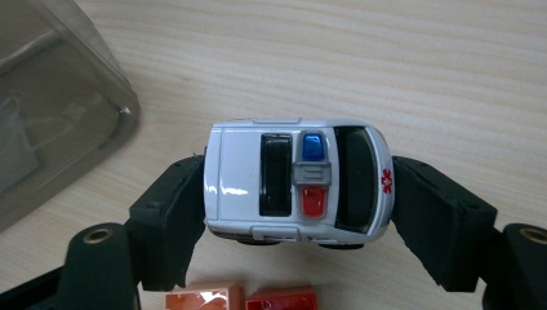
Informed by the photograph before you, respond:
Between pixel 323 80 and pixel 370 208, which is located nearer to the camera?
pixel 370 208

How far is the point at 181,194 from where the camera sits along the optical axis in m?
0.073

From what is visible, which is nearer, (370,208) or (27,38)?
(370,208)

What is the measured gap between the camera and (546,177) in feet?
0.482

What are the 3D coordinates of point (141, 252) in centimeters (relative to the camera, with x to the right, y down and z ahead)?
(-3.1, 2.3, 6.5)

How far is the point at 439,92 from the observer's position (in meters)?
0.167

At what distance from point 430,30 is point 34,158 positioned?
27.4 cm

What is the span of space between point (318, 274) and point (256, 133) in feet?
0.330

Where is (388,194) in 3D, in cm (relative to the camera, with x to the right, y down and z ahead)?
(3.3, 1.1, 7.9)

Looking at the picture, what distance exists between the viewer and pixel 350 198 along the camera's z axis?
0.080m

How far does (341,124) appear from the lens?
8.1 cm

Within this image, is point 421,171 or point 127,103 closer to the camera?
point 421,171

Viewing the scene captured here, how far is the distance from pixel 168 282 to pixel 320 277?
0.330 feet

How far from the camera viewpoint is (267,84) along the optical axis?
0.600 ft

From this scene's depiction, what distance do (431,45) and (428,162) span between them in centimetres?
7.7

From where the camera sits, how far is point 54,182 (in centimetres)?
18.0

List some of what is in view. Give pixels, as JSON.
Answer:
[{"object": "orange block", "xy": [207, 301]}, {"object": "red block", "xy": [280, 301]}, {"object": "white toy ambulance", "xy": [297, 185]}]

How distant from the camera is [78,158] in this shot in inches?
7.20
